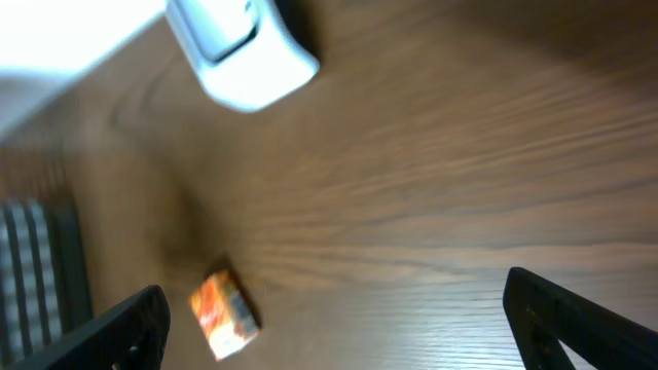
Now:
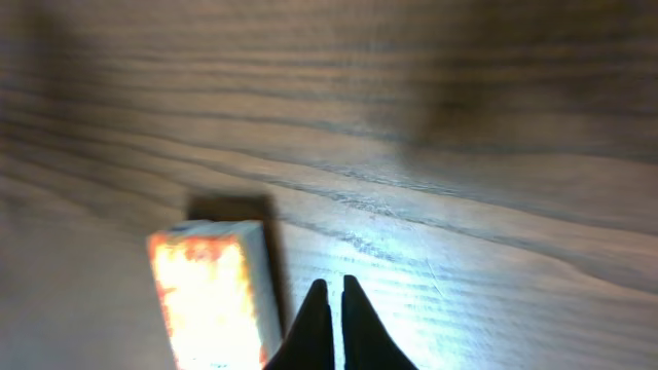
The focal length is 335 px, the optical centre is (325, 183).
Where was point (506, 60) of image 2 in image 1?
[371, 183]
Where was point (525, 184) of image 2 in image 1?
[395, 234]
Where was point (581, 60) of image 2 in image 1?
[397, 178]
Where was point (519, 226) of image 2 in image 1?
[399, 254]
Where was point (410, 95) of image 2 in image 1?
[340, 204]
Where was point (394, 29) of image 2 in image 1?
[327, 178]
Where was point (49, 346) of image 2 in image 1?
out of view
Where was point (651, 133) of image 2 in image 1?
[432, 202]
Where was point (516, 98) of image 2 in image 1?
[380, 197]
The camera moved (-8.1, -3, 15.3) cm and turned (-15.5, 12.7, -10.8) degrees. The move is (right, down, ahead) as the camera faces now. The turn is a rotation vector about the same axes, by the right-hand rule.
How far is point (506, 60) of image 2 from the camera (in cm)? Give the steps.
Match in image 1: (371, 183)
Lens distortion: small
Without the rotation = (371, 183) rotated by (15.5, -12.7, 10.8) degrees = (305, 92)
Disparity in x = 305 − 506 = -201 px
Pixels from centre = 305 − 325 = -20 px
Depth = (focal length × move right − pixels from centre × move ahead) / disparity = (335 × (-8.1) − (-20) × 15.3) / (-201) = (-2713.5 − (-306)) / (-201) = -2407.5 / (-201) = 12.0 cm
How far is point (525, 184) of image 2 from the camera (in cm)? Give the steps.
Match in image 1: (395, 234)
Lens distortion: small
Without the rotation = (395, 234) rotated by (15.5, -12.7, 10.8) degrees = (318, 148)
Disparity in x = 318 − 525 = -207 px
Pixels from centre = 318 − 325 = -7 px
Depth = (focal length × move right − pixels from centre × move ahead) / disparity = (335 × (-8.1) − (-7) × 15.3) / (-207) = (-2713.5 − (-107.1)) / (-207) = -2606.4 / (-207) = 12.6 cm
